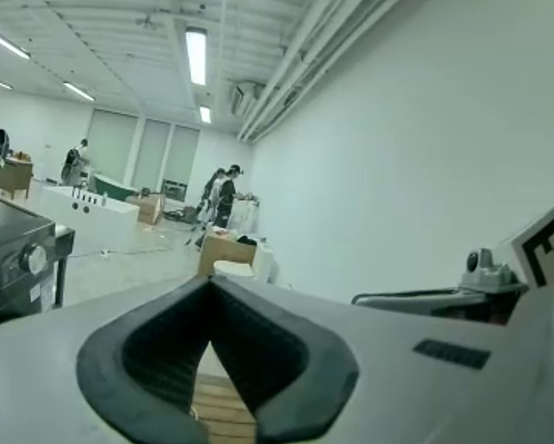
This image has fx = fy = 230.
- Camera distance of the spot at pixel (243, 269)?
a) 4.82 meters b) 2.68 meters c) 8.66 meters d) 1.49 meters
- b
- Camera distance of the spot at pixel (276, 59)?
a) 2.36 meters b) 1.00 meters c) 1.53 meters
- a
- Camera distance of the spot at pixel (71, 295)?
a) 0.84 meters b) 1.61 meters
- b
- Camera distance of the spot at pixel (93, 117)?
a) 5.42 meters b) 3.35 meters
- b
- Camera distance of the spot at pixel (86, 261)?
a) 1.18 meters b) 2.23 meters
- b
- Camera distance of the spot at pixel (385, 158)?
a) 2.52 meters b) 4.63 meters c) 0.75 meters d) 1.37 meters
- d
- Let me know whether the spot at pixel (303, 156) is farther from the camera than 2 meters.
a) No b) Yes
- b
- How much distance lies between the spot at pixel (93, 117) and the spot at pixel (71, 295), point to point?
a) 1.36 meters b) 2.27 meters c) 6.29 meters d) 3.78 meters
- d
